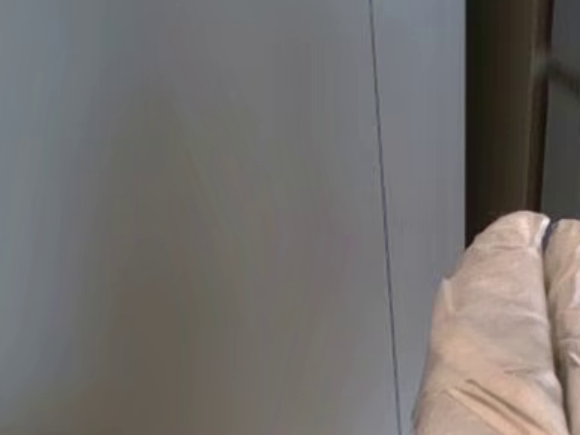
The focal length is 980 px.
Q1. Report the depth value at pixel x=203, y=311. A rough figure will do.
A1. around 0.63 metres

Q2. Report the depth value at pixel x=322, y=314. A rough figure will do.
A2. around 0.69 metres

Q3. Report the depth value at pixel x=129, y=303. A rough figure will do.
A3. around 0.60 metres

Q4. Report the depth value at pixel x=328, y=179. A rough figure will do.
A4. around 0.62 metres

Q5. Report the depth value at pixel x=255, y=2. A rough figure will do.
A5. around 0.53 metres

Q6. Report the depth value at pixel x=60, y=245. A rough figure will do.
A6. around 0.56 metres

